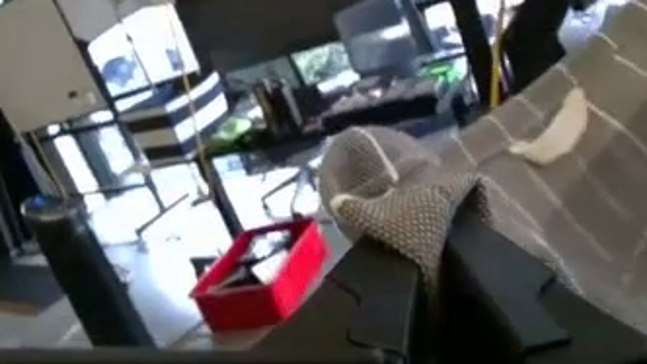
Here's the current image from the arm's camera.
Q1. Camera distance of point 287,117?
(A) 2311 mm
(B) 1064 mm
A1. (A) 2311 mm

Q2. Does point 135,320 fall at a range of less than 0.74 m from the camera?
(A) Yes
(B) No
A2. (B) No

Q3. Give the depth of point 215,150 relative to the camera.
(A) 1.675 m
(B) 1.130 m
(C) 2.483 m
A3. (C) 2.483 m

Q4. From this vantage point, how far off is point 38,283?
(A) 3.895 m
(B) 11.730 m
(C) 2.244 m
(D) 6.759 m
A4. (A) 3.895 m

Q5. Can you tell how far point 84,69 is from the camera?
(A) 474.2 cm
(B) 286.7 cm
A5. (B) 286.7 cm

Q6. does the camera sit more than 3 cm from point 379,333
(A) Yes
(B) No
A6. (A) Yes

